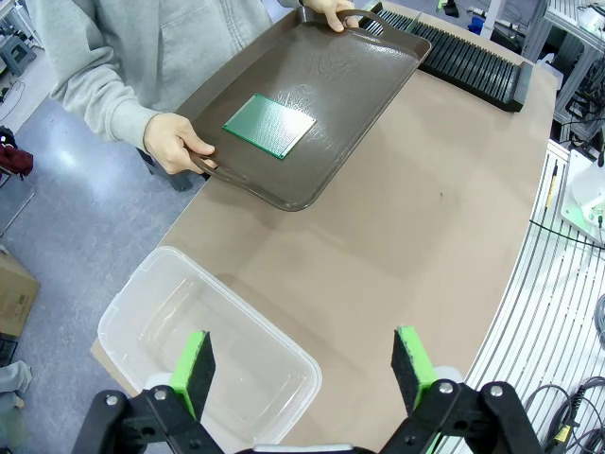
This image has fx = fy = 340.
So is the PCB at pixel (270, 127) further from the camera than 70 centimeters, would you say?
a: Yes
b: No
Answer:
b
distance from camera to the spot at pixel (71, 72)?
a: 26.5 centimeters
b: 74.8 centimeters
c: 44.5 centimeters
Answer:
c
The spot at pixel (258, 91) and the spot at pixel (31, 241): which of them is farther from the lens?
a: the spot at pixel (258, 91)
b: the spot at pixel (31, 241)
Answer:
b
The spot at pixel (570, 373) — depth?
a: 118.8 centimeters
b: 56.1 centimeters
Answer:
b
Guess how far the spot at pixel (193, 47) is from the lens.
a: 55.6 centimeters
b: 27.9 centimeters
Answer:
a
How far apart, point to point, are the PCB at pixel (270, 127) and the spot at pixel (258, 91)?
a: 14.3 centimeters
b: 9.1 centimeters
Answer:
b
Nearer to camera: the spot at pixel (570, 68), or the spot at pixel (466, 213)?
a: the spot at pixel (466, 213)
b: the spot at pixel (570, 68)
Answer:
a
